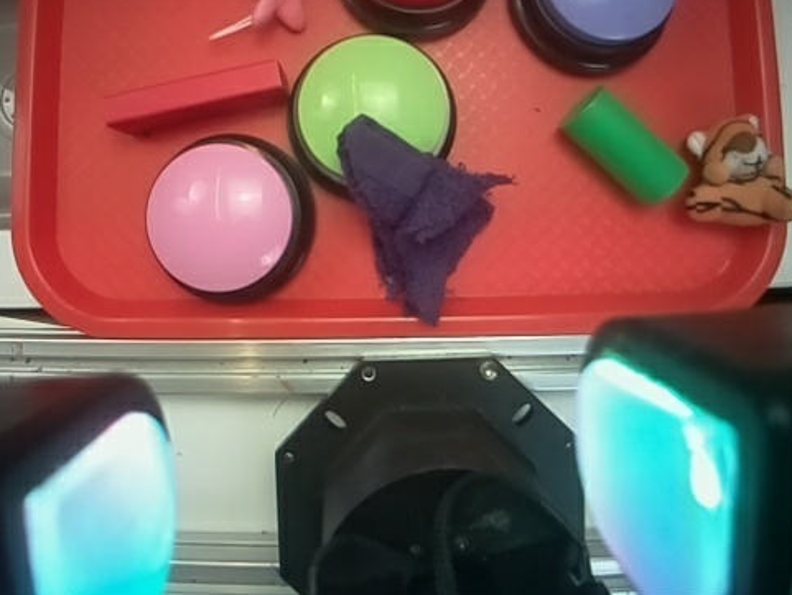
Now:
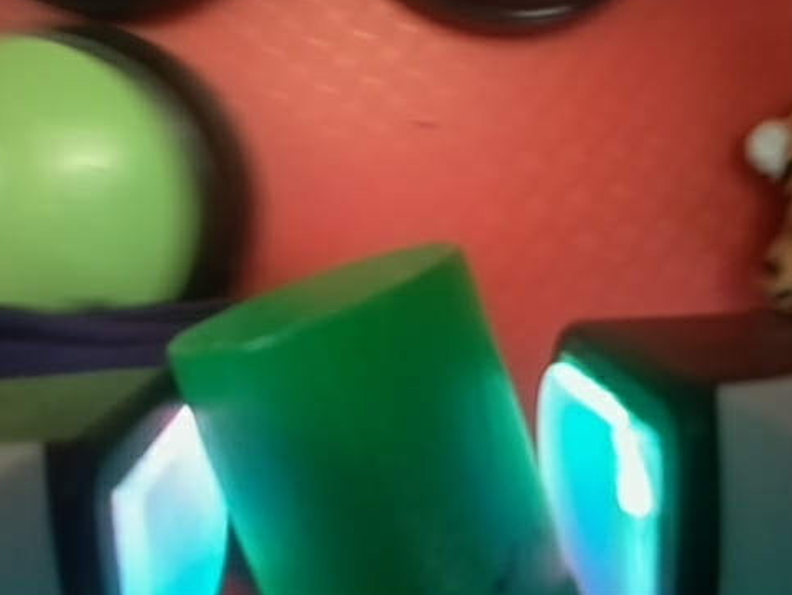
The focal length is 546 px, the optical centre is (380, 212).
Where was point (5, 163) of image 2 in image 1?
[375, 89]
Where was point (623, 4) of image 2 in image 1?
[634, 67]
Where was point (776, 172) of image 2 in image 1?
[700, 154]
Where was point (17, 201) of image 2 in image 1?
[378, 105]
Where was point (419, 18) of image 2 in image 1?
[540, 60]
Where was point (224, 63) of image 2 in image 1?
[448, 67]
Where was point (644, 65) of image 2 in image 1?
[641, 97]
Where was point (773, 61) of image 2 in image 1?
[704, 104]
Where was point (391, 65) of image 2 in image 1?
[524, 79]
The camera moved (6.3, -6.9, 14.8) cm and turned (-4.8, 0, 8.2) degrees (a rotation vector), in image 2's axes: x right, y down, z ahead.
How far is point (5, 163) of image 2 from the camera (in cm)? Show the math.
Same point in image 1: (375, 89)
Lens distortion: too large to triangulate
Depth ≈ 10.4 cm
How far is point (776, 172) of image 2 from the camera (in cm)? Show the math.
Same point in image 1: (700, 154)
Lens distortion: too large to triangulate
Depth ≈ 13.2 cm
